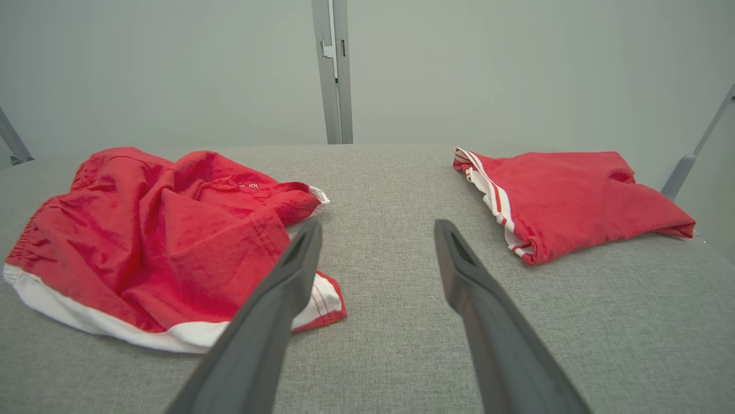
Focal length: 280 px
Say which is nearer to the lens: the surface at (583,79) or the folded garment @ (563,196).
folded garment @ (563,196)
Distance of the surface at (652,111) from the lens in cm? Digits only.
63.7
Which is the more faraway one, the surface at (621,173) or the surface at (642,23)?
surface at (642,23)
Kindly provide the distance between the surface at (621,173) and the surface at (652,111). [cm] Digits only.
54.7
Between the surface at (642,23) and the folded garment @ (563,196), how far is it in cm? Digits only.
59.2
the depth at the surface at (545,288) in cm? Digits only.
22.3
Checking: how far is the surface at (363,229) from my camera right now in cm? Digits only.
27.6
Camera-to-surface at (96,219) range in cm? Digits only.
22.4
